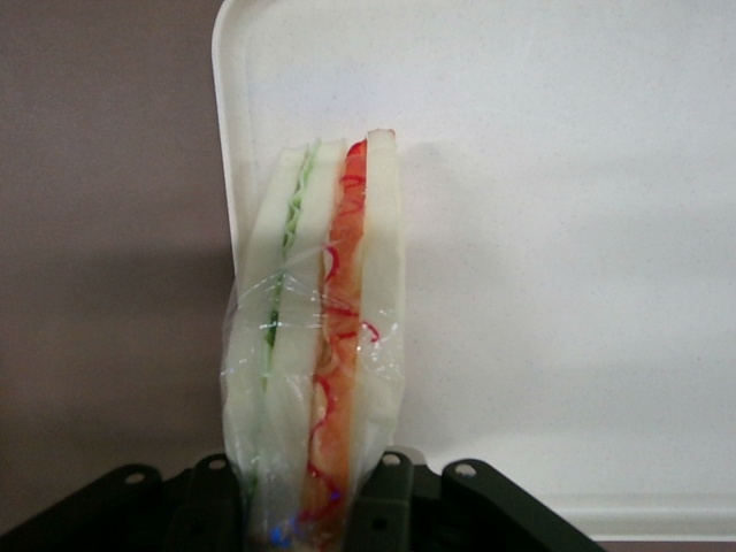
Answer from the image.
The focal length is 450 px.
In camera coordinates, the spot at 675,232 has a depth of 20.0 centimetres.
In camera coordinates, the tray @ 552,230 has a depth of 20.2 centimetres.
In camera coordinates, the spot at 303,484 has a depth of 11.0 centimetres.
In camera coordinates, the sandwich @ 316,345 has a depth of 12.9 centimetres.
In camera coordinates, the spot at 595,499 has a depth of 23.2 centimetres.
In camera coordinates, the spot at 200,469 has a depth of 11.3 centimetres.
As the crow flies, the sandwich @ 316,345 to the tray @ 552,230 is 13.0 centimetres.
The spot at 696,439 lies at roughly 22.2 centimetres from the camera.
